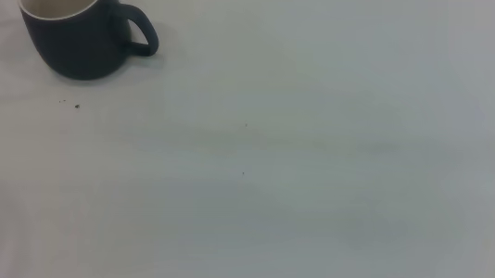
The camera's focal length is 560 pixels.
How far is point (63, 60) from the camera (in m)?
0.559
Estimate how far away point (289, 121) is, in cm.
56.0
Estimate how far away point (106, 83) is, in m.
0.588
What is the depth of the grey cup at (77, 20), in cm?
53.6
